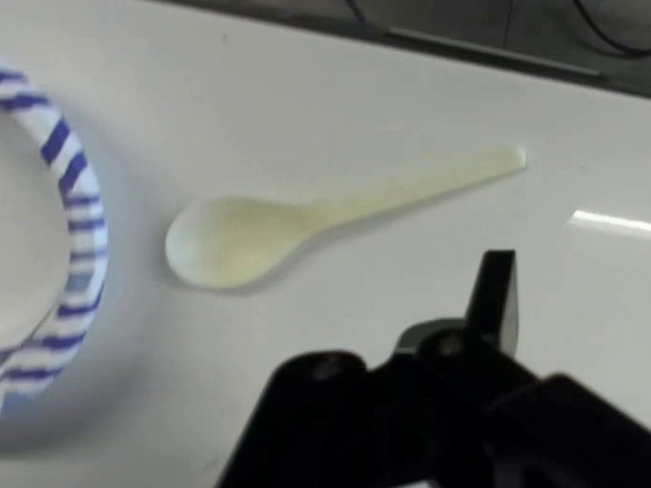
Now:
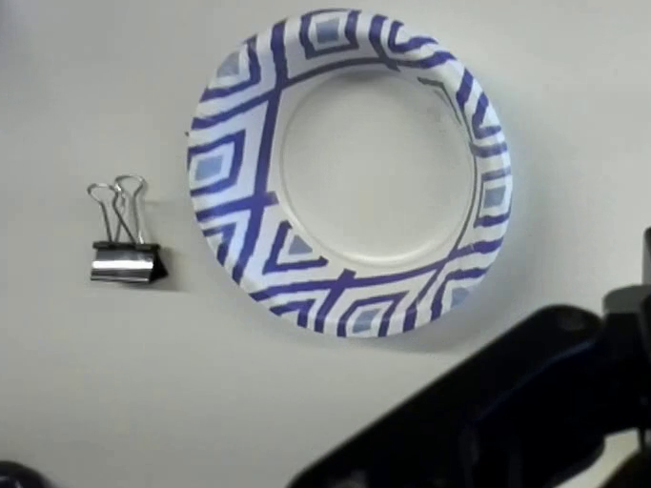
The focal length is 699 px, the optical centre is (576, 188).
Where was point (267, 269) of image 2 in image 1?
out of view
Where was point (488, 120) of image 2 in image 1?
[81, 187]
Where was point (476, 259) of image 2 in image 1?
[42, 357]
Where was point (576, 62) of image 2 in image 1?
[232, 131]
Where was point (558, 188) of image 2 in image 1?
[190, 272]
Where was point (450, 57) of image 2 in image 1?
[41, 102]
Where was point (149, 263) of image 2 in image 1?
out of view
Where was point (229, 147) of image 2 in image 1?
out of view
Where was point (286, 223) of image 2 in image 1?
out of view
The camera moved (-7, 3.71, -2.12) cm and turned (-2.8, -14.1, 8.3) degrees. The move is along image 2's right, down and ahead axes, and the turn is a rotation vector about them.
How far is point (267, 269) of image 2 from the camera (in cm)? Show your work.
In image 1: out of view, so can't triangulate
Estimated depth ≈ 33.1 cm
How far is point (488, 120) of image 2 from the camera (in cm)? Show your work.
In image 1: (81, 187)
Lens distortion: small
With the camera's turn undone = (81, 187) rotated by (2.8, 14.1, -8.3) degrees = (307, 206)
Disparity in x = 307 - 488 = -181 px
Pixels from centre = 307 - 576 = -269 px
Depth = (focal length × move right - pixels from centre × move ahead) / disparity = (699 × (-7) - (-269) × (-2.12)) / (-181) = (-4893 - 570.28) / (-181) = -5463.28 / (-181) = 30.2 cm
